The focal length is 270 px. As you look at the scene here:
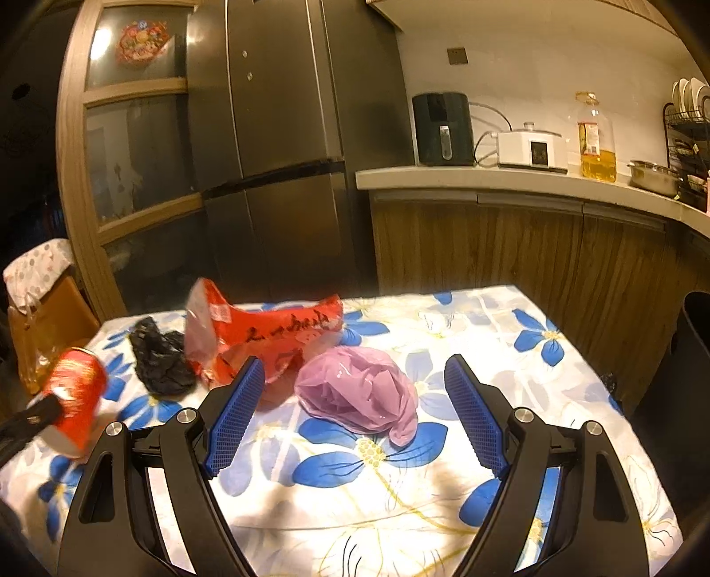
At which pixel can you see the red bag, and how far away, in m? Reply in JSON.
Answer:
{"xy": [262, 337], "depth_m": 0.185}

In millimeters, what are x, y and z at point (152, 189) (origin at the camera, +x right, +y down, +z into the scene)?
(-858, -435, 883)

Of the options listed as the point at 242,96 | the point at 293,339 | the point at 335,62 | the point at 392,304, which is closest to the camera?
the point at 293,339

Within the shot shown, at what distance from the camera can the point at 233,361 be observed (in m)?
0.180

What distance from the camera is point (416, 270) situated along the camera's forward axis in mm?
811

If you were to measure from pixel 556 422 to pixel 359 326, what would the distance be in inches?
9.07

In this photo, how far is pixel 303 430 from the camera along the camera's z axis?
0.180m

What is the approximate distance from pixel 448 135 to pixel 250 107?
26.39 inches

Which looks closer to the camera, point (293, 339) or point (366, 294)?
point (293, 339)

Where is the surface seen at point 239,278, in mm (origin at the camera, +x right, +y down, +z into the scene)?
(-474, -52, 1082)

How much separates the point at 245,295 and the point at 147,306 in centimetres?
45.7

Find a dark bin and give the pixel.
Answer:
(679, 373)

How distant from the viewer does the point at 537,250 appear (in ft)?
1.939

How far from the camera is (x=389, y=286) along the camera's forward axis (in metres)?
0.889

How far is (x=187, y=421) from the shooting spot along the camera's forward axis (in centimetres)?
6.8

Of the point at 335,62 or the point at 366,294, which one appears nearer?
the point at 335,62

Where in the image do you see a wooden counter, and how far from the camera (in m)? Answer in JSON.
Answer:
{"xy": [510, 240], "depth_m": 0.623}

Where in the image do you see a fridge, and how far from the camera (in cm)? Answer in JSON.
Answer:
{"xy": [289, 147], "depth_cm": 68.3}

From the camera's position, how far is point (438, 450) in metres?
0.151

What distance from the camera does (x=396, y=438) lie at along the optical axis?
159 millimetres

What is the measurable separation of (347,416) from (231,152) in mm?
945

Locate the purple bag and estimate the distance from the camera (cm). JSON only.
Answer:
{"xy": [360, 391], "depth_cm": 16.4}
